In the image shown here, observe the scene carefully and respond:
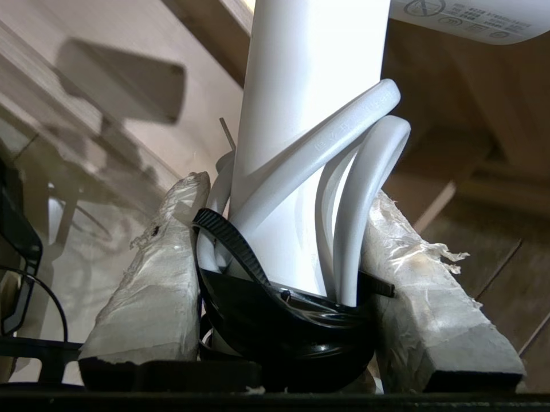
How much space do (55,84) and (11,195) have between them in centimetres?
16.8

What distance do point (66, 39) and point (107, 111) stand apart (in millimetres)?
94

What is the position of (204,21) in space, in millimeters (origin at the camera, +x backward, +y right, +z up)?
(-496, -97, 251)

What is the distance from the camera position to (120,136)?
1.601 feet

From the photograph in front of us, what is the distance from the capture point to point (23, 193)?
19.31 inches

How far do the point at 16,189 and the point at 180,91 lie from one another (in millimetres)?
263

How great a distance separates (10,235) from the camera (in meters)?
0.47

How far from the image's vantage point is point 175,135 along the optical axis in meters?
0.52

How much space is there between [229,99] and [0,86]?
0.29 metres

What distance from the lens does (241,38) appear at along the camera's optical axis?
520 millimetres

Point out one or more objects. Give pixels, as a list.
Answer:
- looped white cord [367, 166]
- hair dryer [304, 86]
- black tie [235, 246]
- barrel [482, 14]

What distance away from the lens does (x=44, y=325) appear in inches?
21.75

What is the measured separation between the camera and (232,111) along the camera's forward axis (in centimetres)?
54.7

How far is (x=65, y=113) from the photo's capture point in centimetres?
45.3

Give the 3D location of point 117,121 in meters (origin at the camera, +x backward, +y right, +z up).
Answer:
(-0.480, -0.212, 0.113)
